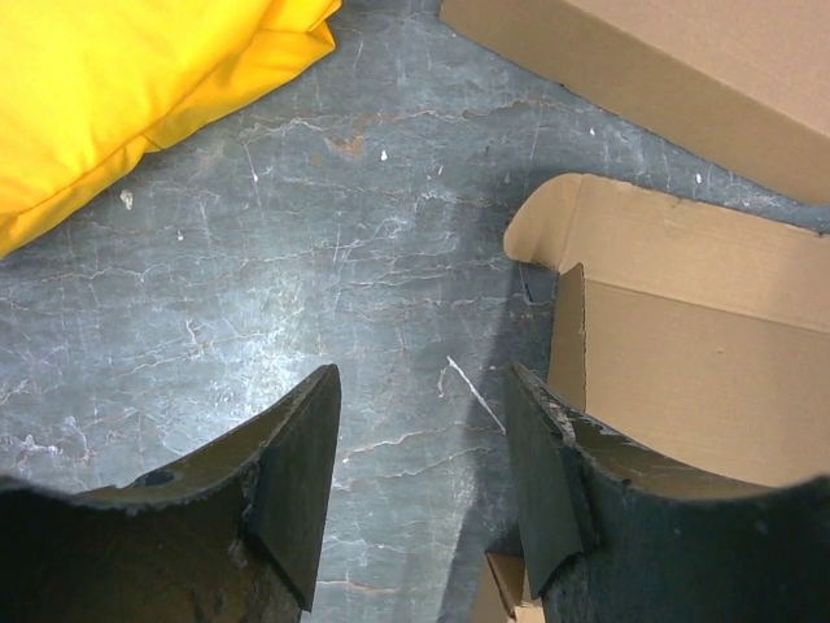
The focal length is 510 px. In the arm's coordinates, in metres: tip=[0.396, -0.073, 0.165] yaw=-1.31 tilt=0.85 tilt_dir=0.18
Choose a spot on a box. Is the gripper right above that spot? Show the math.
Box: pixel (502, 597)
Spot straight below the gripper: (394, 334)
Offset right in the picture: about 0.058 m
Offset up in the picture: about -0.144 m
Picture right, in the arm's axes = (cos(yaw), sin(yaw)) = (cos(-1.31), sin(-1.31)) = (0.258, -0.966)
Picture up, in the arm's axes = (-sin(yaw), cos(yaw)) = (0.966, 0.258)
Move = offset right * picture right + offset up * picture up = 0.058 * (0.258, -0.966) + (-0.144) * (0.966, 0.258) = (-0.124, -0.093) m
Goal = tip + move = (0.396, -0.073) + (-0.124, -0.093) = (0.272, -0.166) m
Distance to move = sqrt((-0.124)^2 + (-0.093)^2) = 0.155 m
Lined up (within 0.02 m)? 0.155 >= 0.02, so no
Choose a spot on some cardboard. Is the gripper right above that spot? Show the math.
Cardboard: pixel (724, 77)
Spot straight below the gripper: (394, 334)
Offset right in the picture: about 0.154 m
Offset up in the picture: about 0.126 m
Picture right, in the arm's axes = (cos(yaw), sin(yaw)) = (cos(-1.31), sin(-1.31)) = (0.258, -0.966)
Picture up, in the arm's axes = (-sin(yaw), cos(yaw)) = (0.966, 0.258)
Move = offset right * picture right + offset up * picture up = 0.154 * (0.258, -0.966) + 0.126 * (0.966, 0.258) = (0.161, -0.116) m
Goal = tip + move = (0.396, -0.073) + (0.161, -0.116) = (0.557, -0.189) m
Distance to move = sqrt(0.161^2 + (-0.116)^2) = 0.198 m
Lined up (within 0.02 m)? 0.198 >= 0.02, so no
